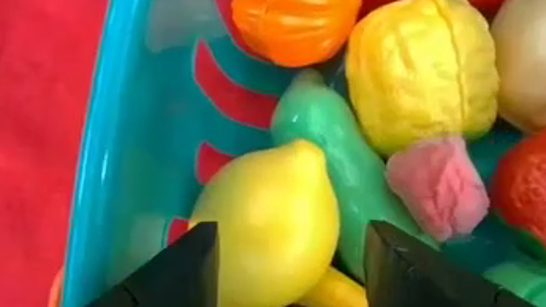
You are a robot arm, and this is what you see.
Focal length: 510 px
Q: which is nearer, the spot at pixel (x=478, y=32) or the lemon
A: lemon
